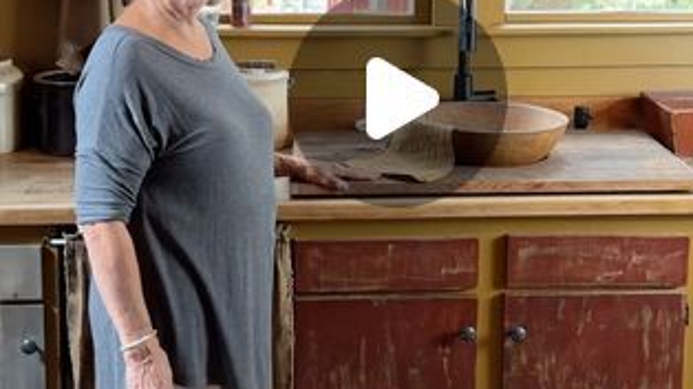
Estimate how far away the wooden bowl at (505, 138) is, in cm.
339.6
